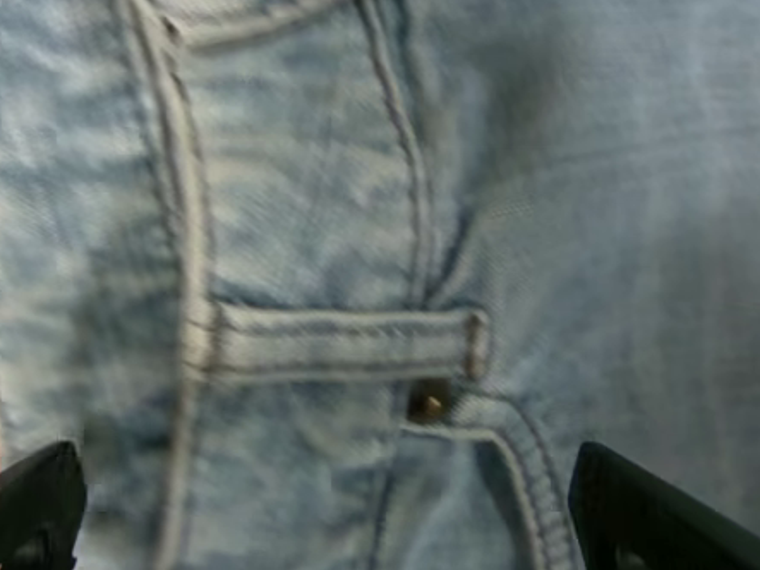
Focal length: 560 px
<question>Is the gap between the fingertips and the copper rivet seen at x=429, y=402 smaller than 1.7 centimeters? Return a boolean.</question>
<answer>False</answer>
